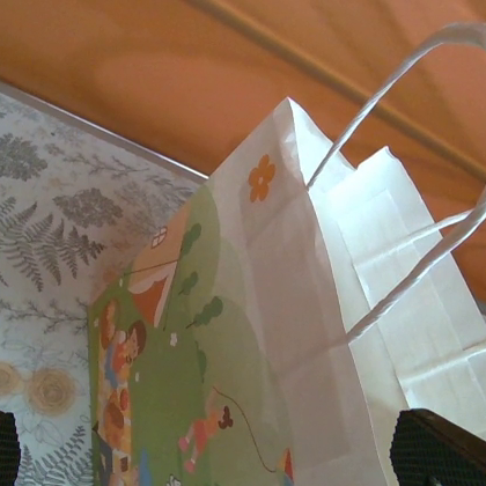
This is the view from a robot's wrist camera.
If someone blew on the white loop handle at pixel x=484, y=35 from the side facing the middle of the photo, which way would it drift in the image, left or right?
right
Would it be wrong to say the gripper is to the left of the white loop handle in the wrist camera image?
no
